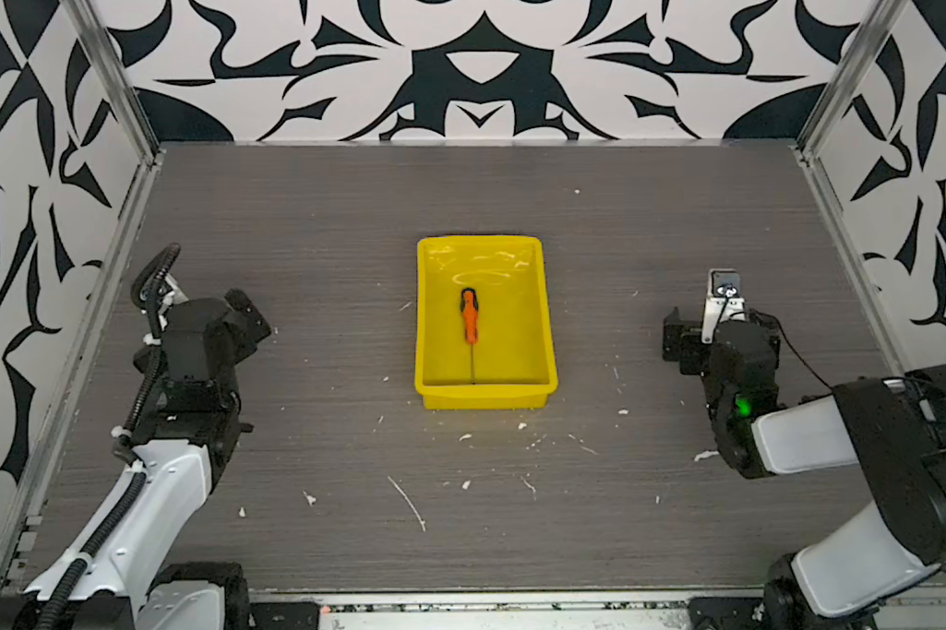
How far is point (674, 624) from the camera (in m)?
0.764
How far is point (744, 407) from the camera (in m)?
0.749
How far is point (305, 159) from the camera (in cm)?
123.7
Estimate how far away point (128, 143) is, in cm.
124.5
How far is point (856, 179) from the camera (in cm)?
114.8
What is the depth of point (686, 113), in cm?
124.2
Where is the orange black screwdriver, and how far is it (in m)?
(469, 300), 1.001 m
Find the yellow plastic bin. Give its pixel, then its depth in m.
(513, 369), 0.967 m
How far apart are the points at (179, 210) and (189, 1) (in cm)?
36.2
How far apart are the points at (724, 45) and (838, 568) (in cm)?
79.1
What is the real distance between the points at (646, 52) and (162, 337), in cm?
86.2
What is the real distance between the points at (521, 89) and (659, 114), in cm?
25.7
